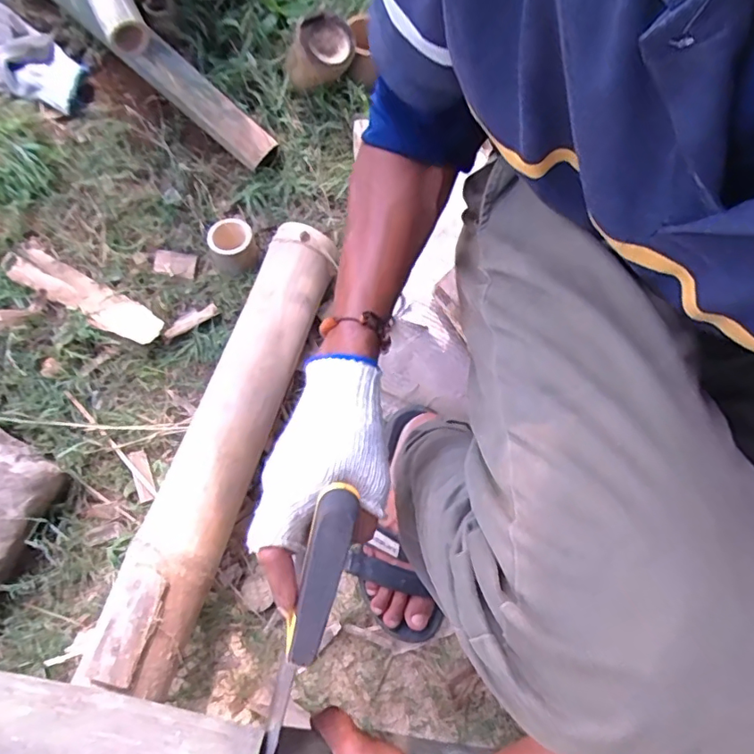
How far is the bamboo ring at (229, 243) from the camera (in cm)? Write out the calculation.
Edges: (223, 218), (242, 273)
Actual span ≈ 8.0 cm
Span in pixels = √((242 − 223)² + (273 − 218)²) = 58 px
Focal length ≈ 530 px
Distance = focal length × actual span / span in pixels = 530 × 8.0 / 58 = 73.1 cm
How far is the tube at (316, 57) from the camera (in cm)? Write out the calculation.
Edges: (319, 13), (319, 87)
Actual span ≈ 10.8 cm
Span in pixels = 87 − 13 = 74 px
Distance = focal length × actual span / span in pixels = 530 × 10.8 / 74 = 77.4 cm
